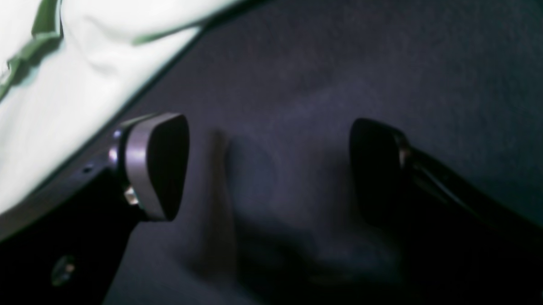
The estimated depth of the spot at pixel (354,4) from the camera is 11 centimeters.
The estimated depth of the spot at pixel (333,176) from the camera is 12 centimeters.
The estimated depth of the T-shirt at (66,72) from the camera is 20 centimeters.
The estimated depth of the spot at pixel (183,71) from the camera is 15 centimeters.
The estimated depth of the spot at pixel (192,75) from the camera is 15 centimeters.
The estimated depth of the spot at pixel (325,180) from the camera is 12 centimeters.
